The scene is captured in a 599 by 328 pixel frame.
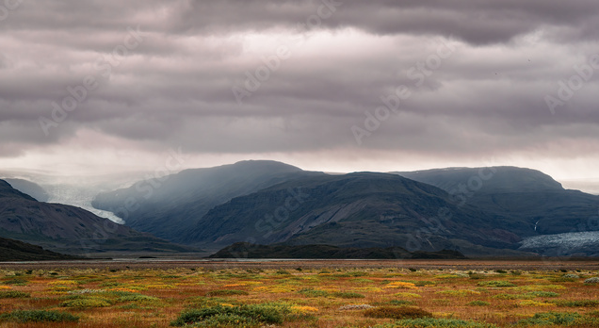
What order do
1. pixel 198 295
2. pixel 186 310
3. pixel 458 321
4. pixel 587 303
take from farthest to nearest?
pixel 198 295 → pixel 587 303 → pixel 186 310 → pixel 458 321

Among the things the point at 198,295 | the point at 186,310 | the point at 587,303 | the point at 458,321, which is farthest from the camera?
the point at 198,295

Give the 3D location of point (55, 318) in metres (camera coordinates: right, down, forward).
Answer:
(-14.26, 9.04, 40.75)

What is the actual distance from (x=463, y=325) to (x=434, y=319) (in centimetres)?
198

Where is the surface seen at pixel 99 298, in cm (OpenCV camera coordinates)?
(-1597, 1077, 5556)

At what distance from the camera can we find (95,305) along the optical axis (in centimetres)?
5153

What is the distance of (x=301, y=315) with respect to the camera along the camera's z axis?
42983mm

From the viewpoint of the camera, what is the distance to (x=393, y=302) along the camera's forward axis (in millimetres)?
53494

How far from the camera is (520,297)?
198 feet

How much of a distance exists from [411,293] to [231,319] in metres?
31.4

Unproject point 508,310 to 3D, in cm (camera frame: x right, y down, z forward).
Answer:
(1475, 1036, 4730)

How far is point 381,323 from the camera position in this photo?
36.9 metres

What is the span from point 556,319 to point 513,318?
2982 mm

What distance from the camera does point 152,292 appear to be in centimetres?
6927

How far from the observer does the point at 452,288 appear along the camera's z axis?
245 feet

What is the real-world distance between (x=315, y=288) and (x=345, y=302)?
694 inches

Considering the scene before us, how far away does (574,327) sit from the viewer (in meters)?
37.2

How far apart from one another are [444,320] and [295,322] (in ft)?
28.8

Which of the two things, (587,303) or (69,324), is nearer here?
(69,324)

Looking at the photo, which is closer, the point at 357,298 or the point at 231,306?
the point at 231,306

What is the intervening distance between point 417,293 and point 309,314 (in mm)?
25538

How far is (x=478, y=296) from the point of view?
204ft

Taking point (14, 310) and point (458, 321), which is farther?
point (14, 310)
